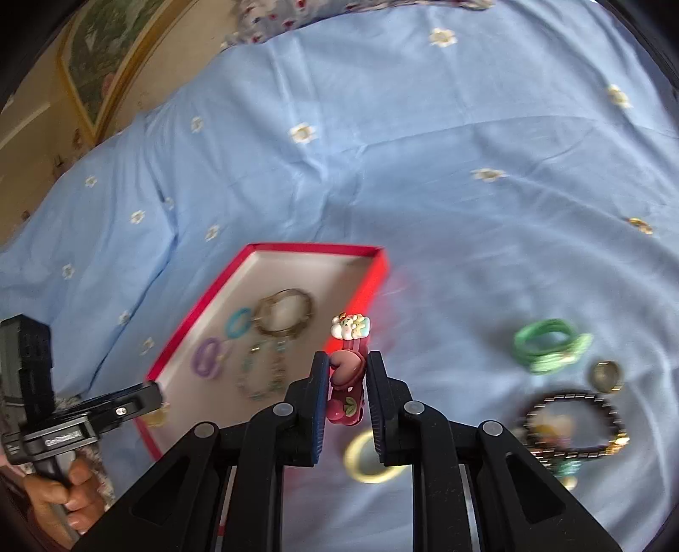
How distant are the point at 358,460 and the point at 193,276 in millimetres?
481

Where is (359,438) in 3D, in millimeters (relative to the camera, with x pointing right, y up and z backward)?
(9, -92, -146)

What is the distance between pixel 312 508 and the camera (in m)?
0.12

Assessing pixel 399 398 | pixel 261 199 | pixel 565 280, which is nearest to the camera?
pixel 399 398

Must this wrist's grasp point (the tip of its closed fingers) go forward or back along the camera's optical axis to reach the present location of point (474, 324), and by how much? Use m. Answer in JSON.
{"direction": "forward", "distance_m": 0.046}

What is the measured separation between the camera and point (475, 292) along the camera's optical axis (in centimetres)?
19.3

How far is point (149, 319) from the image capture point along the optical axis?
463 millimetres

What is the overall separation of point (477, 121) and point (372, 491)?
0.46 meters

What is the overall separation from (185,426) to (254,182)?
46.5 cm

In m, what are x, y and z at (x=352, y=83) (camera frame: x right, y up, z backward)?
(0.014, 0.373, -0.359)

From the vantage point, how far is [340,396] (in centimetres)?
11.4

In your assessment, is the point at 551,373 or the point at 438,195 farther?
the point at 438,195

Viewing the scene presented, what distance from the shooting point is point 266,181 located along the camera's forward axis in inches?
18.83

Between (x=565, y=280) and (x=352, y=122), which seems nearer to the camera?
(x=565, y=280)

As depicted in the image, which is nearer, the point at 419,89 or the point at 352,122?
the point at 419,89

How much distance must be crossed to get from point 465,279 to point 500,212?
0.10 metres

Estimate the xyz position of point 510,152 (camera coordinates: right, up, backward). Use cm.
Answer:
(23.0, 19.4, -27.1)

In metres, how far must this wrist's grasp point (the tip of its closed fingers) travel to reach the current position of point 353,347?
0.009

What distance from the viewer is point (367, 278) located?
22.2 centimetres

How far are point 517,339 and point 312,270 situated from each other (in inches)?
8.74

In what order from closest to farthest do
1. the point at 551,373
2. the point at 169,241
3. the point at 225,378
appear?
the point at 551,373
the point at 225,378
the point at 169,241

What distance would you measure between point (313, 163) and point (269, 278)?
0.797 feet

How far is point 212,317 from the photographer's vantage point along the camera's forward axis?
1.025ft

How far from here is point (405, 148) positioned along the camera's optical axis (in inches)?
14.36

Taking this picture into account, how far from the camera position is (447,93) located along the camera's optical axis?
1.013 feet

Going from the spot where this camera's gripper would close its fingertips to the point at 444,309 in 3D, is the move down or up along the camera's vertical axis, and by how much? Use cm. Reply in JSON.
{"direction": "up", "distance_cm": 2.3}

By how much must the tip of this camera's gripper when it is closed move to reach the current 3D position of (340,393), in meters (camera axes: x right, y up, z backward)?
(-0.003, -0.010, 0.015)
